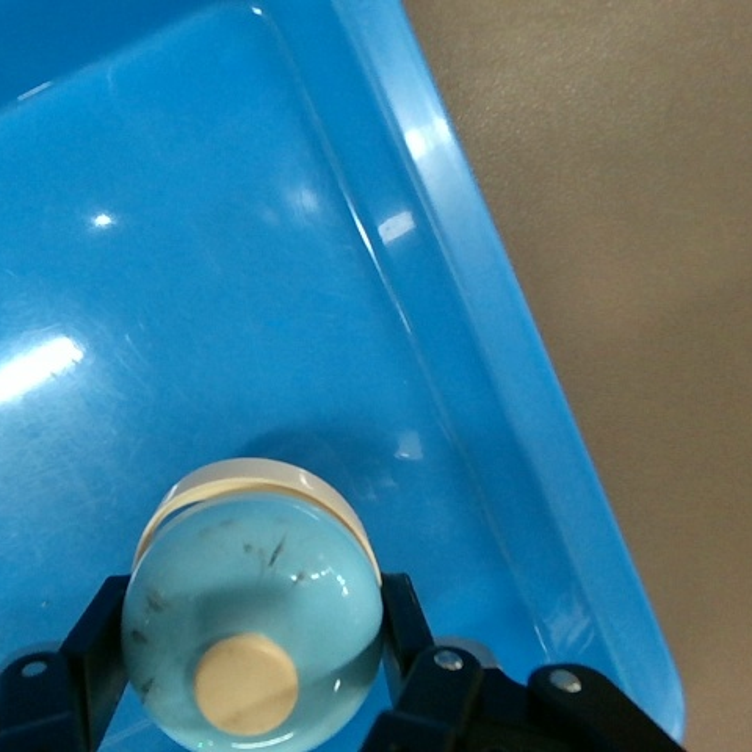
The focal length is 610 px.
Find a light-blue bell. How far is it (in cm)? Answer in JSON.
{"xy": [254, 619], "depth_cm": 11.6}
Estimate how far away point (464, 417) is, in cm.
16.1
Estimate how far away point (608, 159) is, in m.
0.164
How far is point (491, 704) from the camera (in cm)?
10.6
